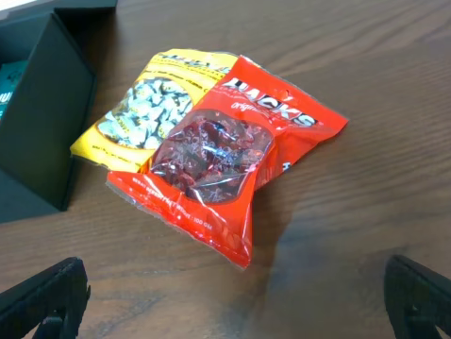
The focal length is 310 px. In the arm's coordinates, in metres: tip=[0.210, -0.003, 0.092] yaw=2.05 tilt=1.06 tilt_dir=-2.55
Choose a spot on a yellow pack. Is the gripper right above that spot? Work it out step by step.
Yellow pack: at (181, 74)
Going straight down, the gripper lands at: (265, 329)
Gap right in the picture ≈ -0.063 m
Gap up in the picture ≈ 0.211 m
Picture right, in the arm's axes = (cos(yaw), sin(yaw)) = (cos(2.05), sin(2.05)) = (-0.461, 0.887)
Picture up, in the arm's axes = (-sin(yaw), cos(yaw)) = (-0.887, -0.461)
Move = gap right · picture right + gap up · picture up = -0.063 · (-0.461, 0.887) + 0.211 · (-0.887, -0.461) = (-0.158, -0.153) m
New position = tip + move = (0.210, -0.003) + (-0.158, -0.153) = (0.052, -0.156) m
Length of the move = √((-0.158)² + (-0.153)²) = 0.220 m
Lined up (within 0.02 m)? 0.220 ≥ 0.02, so no
